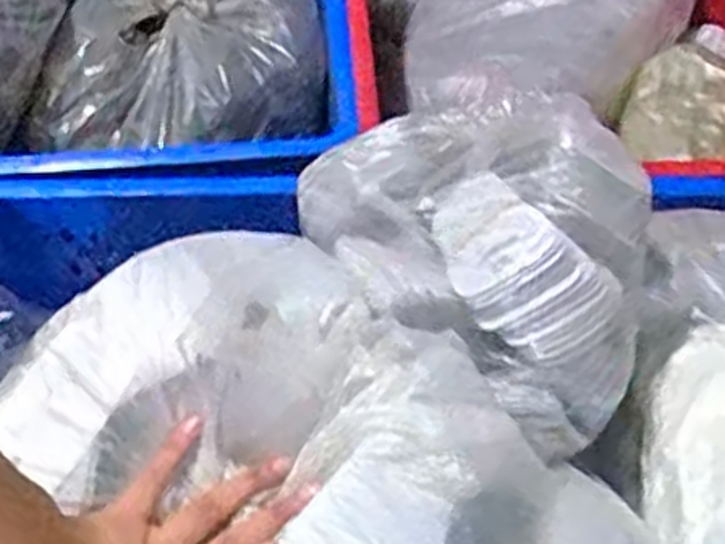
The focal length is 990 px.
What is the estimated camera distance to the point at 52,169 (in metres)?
0.84

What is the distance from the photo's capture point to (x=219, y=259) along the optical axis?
24.40 inches

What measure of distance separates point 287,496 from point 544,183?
0.809 ft

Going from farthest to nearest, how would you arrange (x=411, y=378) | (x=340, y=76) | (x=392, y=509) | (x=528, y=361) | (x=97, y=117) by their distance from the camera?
(x=97, y=117) → (x=340, y=76) → (x=528, y=361) → (x=411, y=378) → (x=392, y=509)

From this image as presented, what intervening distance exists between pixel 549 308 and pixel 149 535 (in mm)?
257

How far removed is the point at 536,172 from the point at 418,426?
0.651 ft

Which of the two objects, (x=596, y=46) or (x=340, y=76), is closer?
(x=340, y=76)

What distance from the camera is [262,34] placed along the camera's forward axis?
1074 millimetres

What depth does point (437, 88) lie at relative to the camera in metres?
1.15

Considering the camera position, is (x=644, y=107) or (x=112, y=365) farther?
(x=644, y=107)

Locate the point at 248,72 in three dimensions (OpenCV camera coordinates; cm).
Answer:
(-12.1, -21.2, 104.3)

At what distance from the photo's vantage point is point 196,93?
1007 millimetres

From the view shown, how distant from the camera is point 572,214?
59.9 cm

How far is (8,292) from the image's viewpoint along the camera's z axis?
33.11 inches

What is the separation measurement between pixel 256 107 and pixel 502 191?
0.48 metres

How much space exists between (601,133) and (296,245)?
21.1 cm

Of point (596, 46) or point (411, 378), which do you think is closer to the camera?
point (411, 378)

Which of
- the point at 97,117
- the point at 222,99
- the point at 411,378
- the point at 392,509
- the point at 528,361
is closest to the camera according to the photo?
the point at 392,509

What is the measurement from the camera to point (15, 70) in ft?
3.27

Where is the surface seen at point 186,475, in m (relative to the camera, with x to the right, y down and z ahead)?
(-0.097, 0.112, 0.543)

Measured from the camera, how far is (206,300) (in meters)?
0.58

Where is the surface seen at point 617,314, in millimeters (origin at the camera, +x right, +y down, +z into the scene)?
(149, 25, 585)

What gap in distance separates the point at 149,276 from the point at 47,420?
104mm
